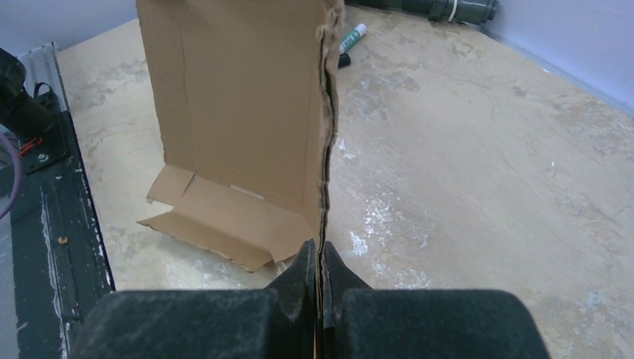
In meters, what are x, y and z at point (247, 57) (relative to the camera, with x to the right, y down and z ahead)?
(-0.081, -0.135, 0.348)

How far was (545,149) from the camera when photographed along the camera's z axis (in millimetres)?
437

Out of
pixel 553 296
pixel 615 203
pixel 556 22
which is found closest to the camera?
pixel 553 296

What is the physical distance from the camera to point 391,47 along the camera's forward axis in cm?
59.0

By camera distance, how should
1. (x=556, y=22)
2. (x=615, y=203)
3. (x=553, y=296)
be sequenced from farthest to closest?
1. (x=556, y=22)
2. (x=615, y=203)
3. (x=553, y=296)

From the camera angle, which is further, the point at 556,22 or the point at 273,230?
the point at 556,22

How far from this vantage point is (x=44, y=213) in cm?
47.9

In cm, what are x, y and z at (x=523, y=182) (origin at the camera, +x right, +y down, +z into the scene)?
(25.9, -0.1, 41.5)

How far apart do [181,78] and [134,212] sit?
0.682 ft

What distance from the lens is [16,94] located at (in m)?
0.498

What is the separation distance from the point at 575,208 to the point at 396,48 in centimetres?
38.1

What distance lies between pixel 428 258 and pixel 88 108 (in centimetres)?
65.3

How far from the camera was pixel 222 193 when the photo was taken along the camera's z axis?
466 mm

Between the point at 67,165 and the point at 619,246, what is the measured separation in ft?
2.553

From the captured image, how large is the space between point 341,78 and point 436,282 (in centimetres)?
36.7

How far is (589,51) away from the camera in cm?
48.7

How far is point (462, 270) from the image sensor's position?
367 millimetres

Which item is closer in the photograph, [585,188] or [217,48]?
[217,48]

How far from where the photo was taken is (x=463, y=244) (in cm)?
38.3

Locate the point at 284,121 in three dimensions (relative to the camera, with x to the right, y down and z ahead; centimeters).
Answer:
(-4.4, -7.0, 37.2)

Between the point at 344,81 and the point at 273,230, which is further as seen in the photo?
the point at 344,81

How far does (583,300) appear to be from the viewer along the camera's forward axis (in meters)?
0.335

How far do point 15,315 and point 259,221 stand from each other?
1.047 feet
